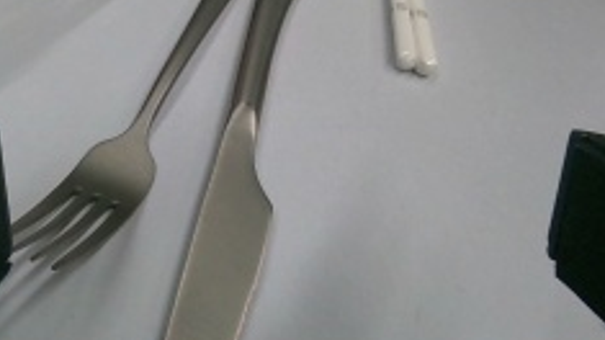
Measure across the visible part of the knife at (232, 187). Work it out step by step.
Physical size ≈ 1.8 cm
Edge pixels: (209, 181), (266, 197)
Size in the image = √((266 - 209)² + (197 - 181)²) = 59 px
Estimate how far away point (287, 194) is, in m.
0.18
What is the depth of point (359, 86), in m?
0.21
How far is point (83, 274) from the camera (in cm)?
15.0
